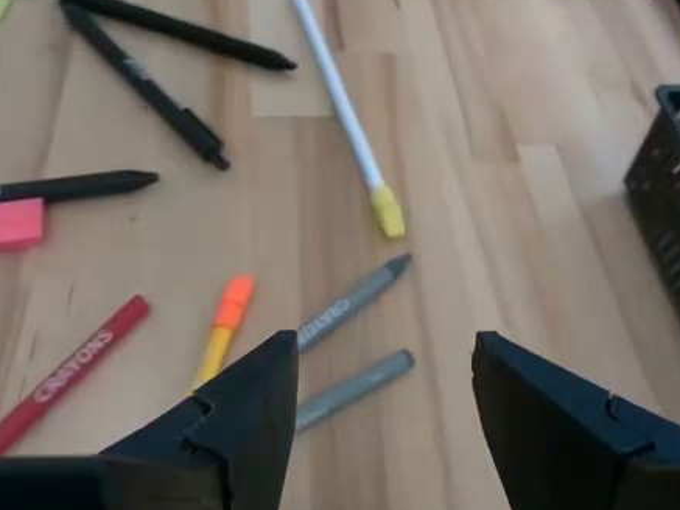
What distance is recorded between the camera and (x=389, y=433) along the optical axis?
188 mm

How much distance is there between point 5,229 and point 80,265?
1.28 inches

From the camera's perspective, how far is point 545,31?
0.32 metres

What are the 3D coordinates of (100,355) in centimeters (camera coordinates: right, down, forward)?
(-9.0, 3.8, 19.0)

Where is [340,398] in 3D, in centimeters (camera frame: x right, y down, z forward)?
(0.0, 5.4, 18.7)

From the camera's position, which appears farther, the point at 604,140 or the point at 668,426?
the point at 604,140

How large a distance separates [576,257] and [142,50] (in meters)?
0.25

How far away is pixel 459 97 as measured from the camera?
0.924ft

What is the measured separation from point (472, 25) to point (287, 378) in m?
0.29

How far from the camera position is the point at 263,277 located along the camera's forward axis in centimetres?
21.4

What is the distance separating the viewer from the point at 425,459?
18.5 centimetres

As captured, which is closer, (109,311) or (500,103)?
(109,311)

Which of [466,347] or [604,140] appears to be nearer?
[466,347]

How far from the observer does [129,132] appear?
244 millimetres

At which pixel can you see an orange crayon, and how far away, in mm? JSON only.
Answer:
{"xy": [224, 327], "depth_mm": 194}

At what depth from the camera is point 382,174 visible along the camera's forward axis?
0.814ft

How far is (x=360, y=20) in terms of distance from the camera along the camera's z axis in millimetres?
305

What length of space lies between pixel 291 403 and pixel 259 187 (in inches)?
6.13

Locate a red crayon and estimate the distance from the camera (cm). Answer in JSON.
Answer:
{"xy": [66, 369], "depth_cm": 18.5}
